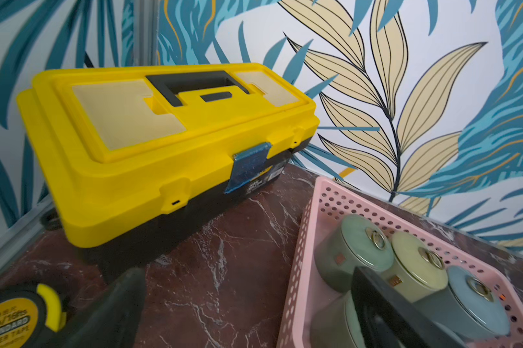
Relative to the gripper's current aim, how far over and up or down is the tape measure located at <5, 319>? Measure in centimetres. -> left by 21, down by 12
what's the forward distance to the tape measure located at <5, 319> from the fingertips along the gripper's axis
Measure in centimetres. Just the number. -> 4
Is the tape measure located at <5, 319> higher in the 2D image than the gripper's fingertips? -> no
